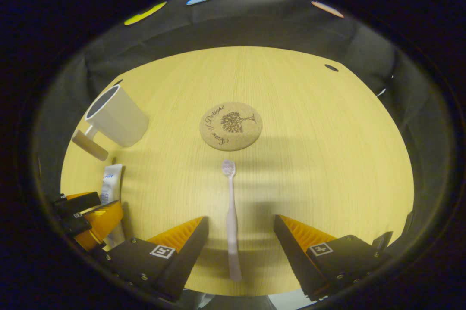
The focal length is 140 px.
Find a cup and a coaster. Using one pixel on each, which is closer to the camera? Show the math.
Cup: at (123, 122), depth ~ 15.5 cm
Coaster: at (230, 126), depth ~ 20.6 cm
Compare the depths: 15.5 < 20.6
Closer: cup
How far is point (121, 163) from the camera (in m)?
0.20
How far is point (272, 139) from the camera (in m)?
0.20
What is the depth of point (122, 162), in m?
0.20
